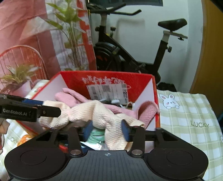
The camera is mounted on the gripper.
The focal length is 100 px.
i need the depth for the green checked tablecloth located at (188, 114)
0.281 m
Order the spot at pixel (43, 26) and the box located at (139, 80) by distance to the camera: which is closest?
the box located at (139, 80)
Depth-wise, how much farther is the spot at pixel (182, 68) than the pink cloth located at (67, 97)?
0.583 m
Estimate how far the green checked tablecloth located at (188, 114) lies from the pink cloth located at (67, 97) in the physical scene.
0.412 m
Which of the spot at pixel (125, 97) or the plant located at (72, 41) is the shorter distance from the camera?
the spot at pixel (125, 97)
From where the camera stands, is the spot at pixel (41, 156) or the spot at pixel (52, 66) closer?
the spot at pixel (41, 156)
